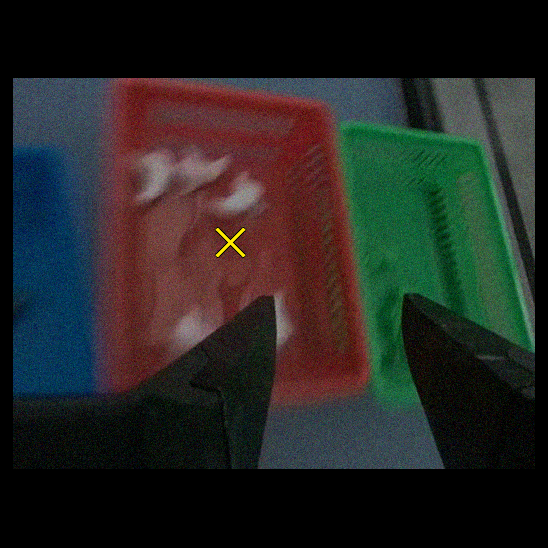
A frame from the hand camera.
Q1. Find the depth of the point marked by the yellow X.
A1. 23.1 cm.

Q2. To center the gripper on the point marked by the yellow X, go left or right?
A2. Left.

